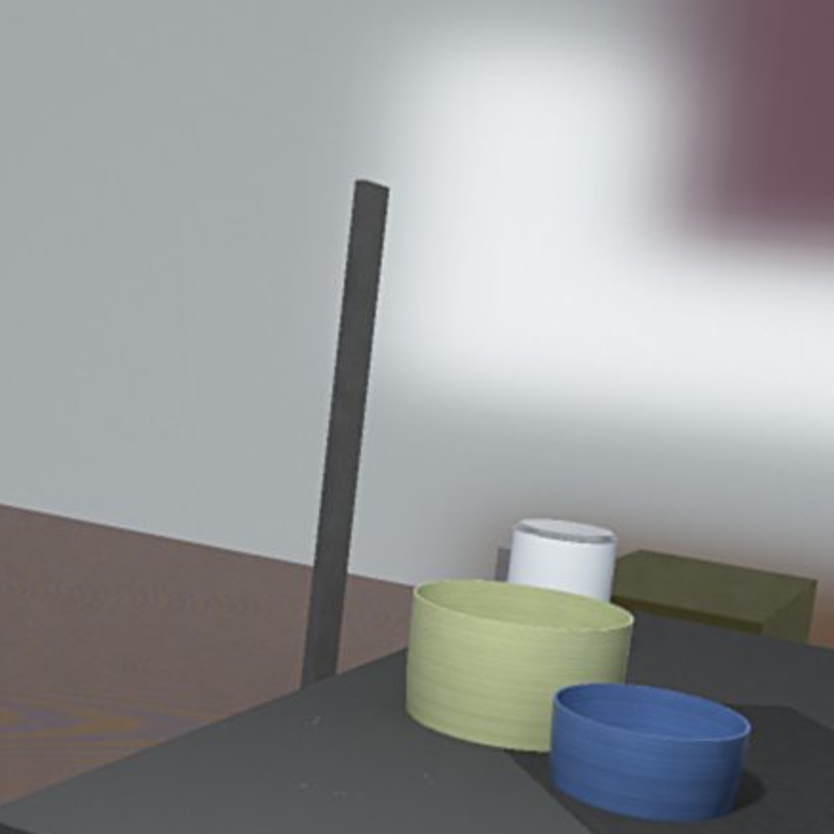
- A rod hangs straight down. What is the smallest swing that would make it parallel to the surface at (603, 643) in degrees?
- 0°.
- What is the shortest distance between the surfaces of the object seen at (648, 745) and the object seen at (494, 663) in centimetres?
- 0.8 cm.
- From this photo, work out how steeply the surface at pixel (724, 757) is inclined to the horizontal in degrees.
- 87°.
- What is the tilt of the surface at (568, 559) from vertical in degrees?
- 0°.
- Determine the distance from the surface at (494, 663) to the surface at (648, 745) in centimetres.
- 12.5 cm.
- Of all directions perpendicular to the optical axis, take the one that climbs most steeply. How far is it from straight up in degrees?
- 4°.
